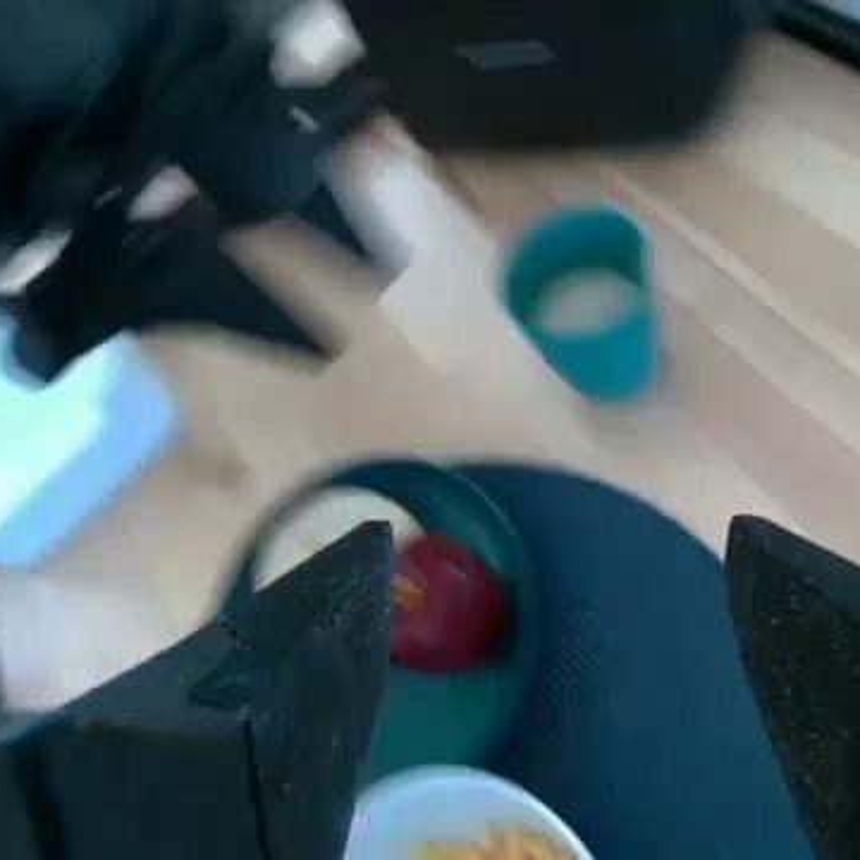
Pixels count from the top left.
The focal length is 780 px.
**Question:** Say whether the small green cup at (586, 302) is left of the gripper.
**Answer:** no

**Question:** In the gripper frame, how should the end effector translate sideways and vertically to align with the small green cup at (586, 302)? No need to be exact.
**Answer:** Go 5 cm to the right and 3 cm down.

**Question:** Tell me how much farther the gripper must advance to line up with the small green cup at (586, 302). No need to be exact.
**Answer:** Close to 34 cm.

